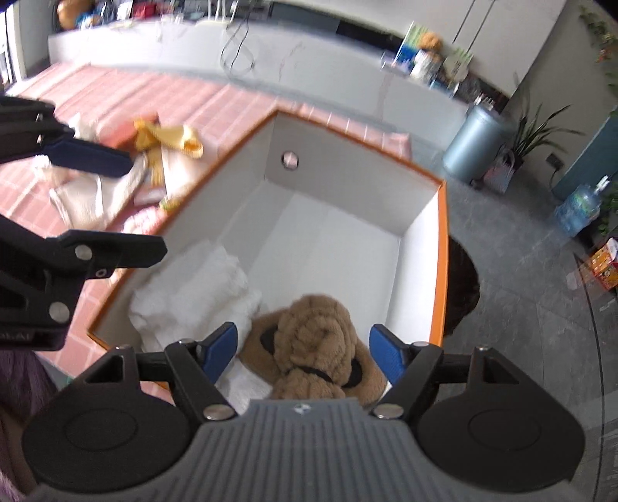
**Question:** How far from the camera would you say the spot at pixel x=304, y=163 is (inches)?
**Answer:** 13.5 inches

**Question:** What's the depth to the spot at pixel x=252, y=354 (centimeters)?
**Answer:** 24.8 centimeters

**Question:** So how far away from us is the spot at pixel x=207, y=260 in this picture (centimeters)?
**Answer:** 23.7 centimeters

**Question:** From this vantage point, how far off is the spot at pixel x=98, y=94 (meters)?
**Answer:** 0.445 meters

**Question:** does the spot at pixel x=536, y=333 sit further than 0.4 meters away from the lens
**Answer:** Yes

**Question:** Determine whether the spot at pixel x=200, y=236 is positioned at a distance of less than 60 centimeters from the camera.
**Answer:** Yes

